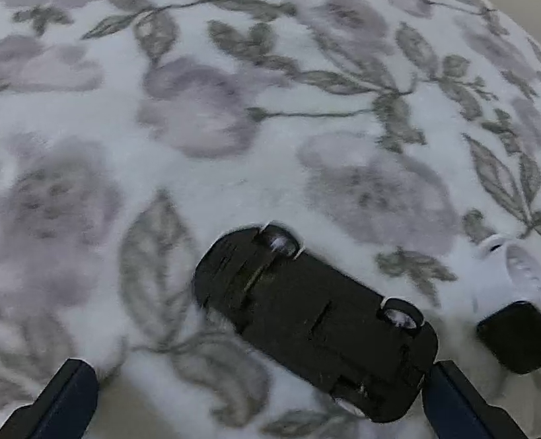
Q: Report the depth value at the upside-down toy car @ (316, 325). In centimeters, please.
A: 11.4 centimeters.
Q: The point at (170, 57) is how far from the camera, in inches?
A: 6.7 inches.
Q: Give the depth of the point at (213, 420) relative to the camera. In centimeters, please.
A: 11.2 centimeters.
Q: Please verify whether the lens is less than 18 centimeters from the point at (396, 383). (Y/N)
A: Y.
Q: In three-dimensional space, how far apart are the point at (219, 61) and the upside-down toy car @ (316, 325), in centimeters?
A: 12.6 centimeters.
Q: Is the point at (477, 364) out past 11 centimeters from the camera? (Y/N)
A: Y.
